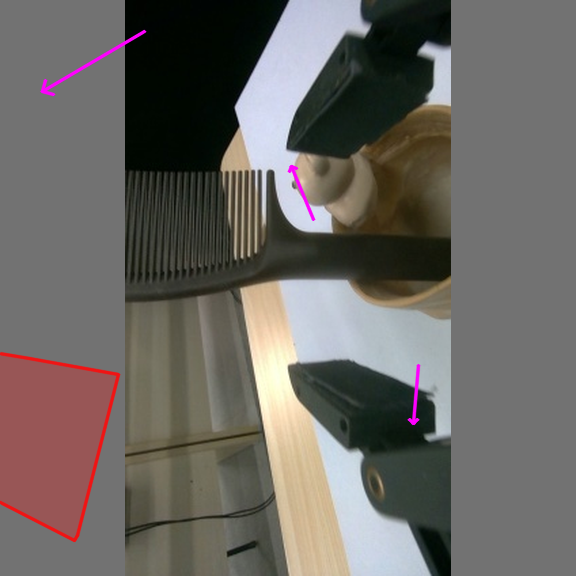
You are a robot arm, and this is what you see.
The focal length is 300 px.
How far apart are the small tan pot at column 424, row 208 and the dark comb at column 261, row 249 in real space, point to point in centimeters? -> 10.2
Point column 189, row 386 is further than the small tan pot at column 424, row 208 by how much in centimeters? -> 112.4
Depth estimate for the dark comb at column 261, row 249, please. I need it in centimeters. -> 9.3
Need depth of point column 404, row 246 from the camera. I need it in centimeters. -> 9.2
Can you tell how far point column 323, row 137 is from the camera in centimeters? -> 8.3
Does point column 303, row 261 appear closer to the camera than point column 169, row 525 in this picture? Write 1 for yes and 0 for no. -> 1
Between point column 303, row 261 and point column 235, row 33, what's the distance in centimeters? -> 95.9
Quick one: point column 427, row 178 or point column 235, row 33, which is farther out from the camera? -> point column 235, row 33
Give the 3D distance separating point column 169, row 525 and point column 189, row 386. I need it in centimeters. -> 47.7
